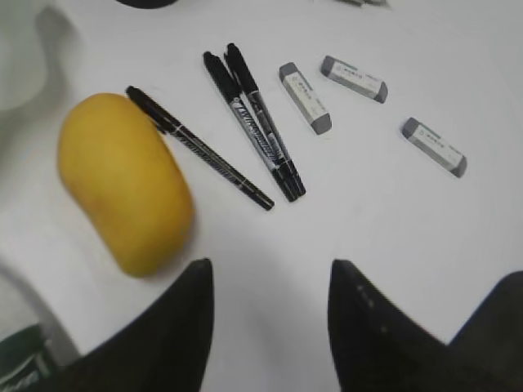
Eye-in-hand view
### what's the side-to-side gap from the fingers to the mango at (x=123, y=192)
Something like 8.1 cm to the left.

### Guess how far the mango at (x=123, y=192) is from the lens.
Maybe 22.6 cm.

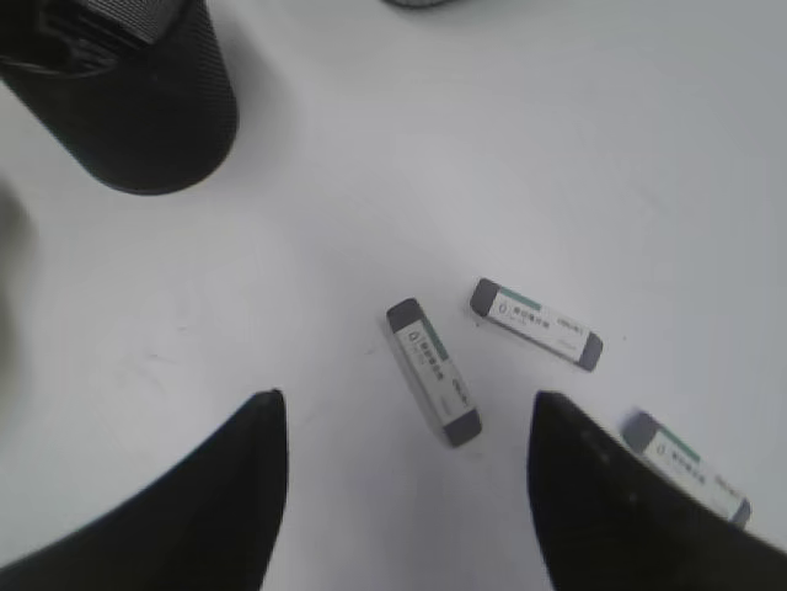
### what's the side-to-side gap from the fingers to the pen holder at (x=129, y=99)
Something like 9.4 cm to the left.

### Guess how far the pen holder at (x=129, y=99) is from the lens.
Maybe 21.0 cm.

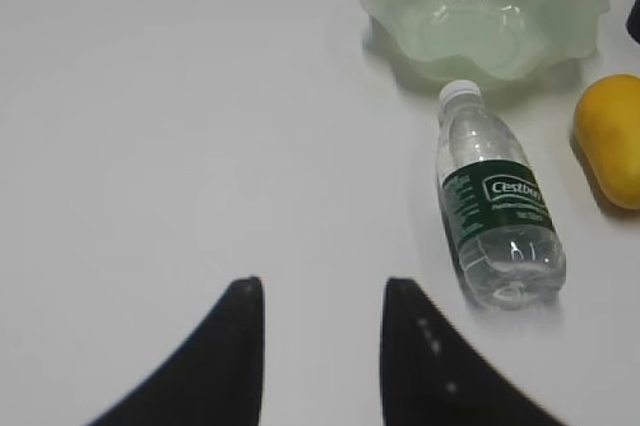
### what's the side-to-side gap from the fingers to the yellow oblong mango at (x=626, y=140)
Something like 21.1 cm to the right.

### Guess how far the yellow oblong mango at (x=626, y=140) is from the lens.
Maybe 42.7 cm.

